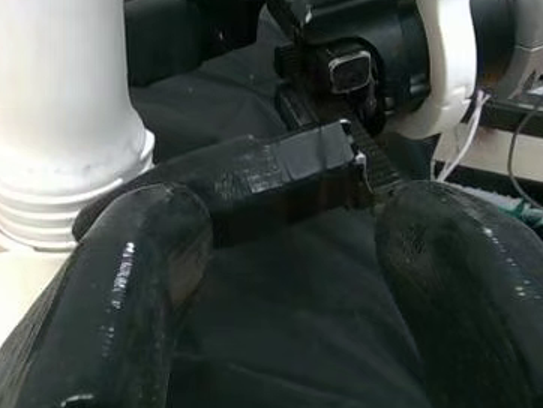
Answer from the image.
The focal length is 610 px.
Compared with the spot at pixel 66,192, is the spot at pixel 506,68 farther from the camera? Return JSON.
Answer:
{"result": true}
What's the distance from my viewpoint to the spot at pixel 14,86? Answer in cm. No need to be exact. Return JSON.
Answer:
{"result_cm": 14}
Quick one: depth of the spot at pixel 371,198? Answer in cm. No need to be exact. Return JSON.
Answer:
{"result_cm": 14}
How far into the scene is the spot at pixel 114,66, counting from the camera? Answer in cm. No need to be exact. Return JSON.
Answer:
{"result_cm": 15}
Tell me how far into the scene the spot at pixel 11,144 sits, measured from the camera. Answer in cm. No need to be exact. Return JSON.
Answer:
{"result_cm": 15}
